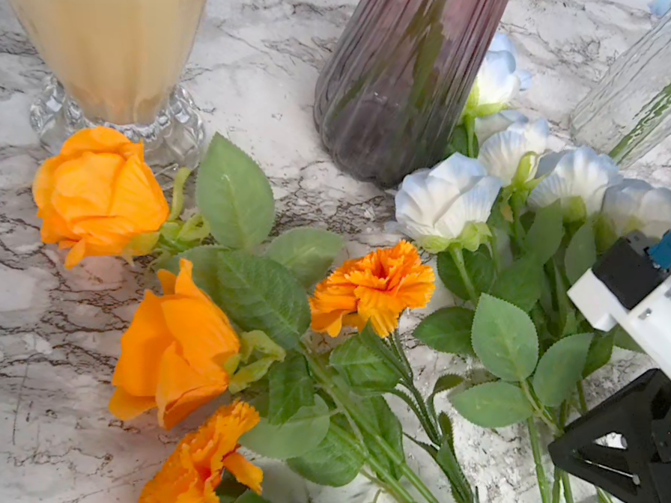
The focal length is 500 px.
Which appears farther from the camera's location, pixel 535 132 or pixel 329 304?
pixel 535 132

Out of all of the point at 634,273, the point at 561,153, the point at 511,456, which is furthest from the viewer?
the point at 561,153

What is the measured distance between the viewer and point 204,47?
394mm

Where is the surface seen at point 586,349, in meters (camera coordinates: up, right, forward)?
(-0.059, 0.160, 0.297)

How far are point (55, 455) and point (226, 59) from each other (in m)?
0.266

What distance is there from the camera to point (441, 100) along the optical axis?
12.59 inches

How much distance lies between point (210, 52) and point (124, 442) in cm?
25.6

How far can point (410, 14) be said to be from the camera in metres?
0.284

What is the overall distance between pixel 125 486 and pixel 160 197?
140mm

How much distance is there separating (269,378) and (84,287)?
4.51 inches

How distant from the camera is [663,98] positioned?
0.397 m

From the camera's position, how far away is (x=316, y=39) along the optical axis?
0.430 meters

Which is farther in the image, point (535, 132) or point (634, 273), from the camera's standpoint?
point (535, 132)

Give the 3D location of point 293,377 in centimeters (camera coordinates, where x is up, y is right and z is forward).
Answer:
(-6.3, -2.0, 26.8)

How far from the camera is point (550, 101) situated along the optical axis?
0.490 metres

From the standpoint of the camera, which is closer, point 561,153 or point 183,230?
point 183,230

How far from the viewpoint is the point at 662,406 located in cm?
23.5

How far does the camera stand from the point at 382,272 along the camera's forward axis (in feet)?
0.833

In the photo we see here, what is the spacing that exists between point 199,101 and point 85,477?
9.06 inches

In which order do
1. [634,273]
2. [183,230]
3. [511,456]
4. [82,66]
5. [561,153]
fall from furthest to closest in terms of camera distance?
[561,153], [511,456], [183,230], [82,66], [634,273]

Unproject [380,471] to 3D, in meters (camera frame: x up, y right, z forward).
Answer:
(-0.112, 0.026, 0.265)

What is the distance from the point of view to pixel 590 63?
0.540 m

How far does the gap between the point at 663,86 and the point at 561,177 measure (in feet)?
0.448
